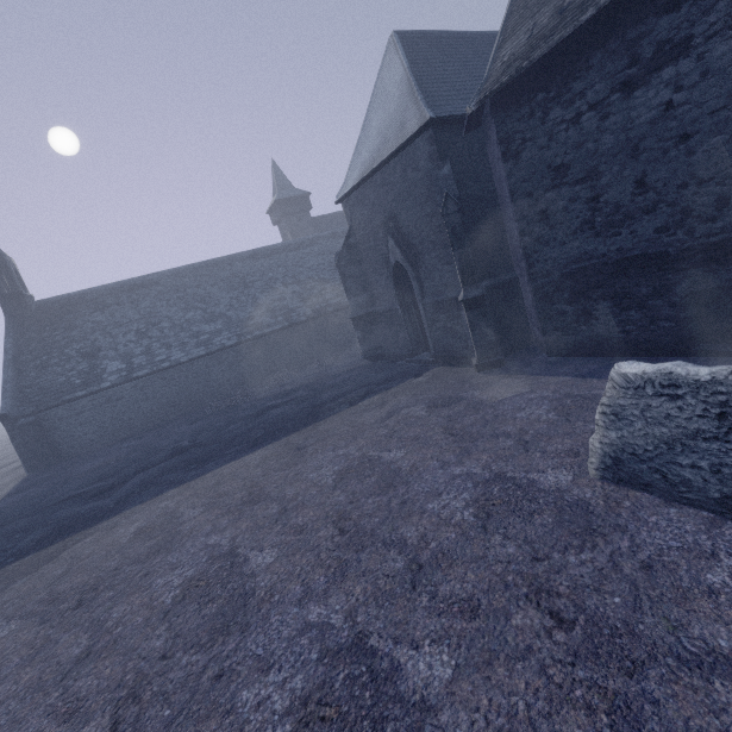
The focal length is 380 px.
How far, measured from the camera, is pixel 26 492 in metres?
15.4

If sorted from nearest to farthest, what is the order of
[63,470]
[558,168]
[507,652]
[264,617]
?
[507,652] < [264,617] < [558,168] < [63,470]

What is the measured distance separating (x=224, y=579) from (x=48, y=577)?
4.76m

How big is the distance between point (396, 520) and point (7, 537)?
1206 cm

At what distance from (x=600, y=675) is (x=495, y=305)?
1068 cm

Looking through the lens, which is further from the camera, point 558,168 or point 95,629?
point 558,168

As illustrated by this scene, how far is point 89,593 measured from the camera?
6655 millimetres

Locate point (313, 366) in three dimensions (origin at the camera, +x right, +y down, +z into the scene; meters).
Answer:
(-3.12, -0.01, 22.66)

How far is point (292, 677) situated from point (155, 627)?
2600 millimetres

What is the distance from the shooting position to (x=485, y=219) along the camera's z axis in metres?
12.6

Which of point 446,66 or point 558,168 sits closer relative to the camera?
point 558,168

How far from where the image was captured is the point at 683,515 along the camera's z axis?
14.3 feet

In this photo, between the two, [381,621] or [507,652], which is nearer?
[507,652]

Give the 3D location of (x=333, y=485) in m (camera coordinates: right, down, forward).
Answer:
(-0.65, 2.41, 7.74)

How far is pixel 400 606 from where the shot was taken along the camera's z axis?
436cm

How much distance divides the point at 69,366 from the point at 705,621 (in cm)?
2611

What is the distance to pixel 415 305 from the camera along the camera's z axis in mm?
15784

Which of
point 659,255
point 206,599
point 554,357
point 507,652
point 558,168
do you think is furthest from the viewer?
point 554,357

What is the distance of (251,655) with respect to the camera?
4.35m

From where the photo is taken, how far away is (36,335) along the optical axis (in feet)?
72.3

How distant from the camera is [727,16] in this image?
19.9 feet

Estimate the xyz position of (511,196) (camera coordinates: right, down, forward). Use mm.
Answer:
(3987, -4645, 10488)

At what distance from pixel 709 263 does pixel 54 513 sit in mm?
17975
